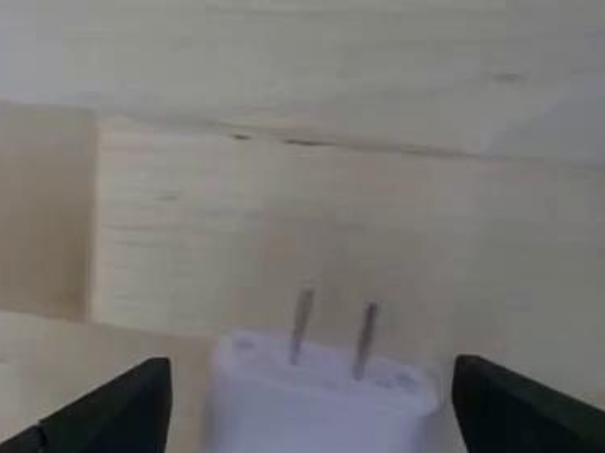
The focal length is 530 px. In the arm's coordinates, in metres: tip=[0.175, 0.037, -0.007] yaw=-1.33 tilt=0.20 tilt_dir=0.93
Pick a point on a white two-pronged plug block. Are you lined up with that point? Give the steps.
White two-pronged plug block: pixel (310, 440)
Where the gripper would land: (319, 381)
Gap right in the image: about -0.001 m
Gap up in the image: about -0.010 m
Image right, in the arm's axes = (cos(yaw), sin(yaw)) = (cos(-1.33), sin(-1.33)) = (0.238, -0.971)
Image up, in the arm's axes = (-sin(yaw), cos(yaw)) = (0.971, 0.238)
Move = gap right * image right + gap up * image up = -0.001 * (0.238, -0.971) + (-0.010) * (0.971, 0.238) = (-0.010, -0.001) m
New position = tip + move = (0.175, 0.037) + (-0.010, -0.001) = (0.165, 0.036) m
Distance to move = sqrt((-0.010)^2 + (-0.001)^2) = 0.010 m
Lined up (within 0.02 m)? 0.010 < 0.02, so yes
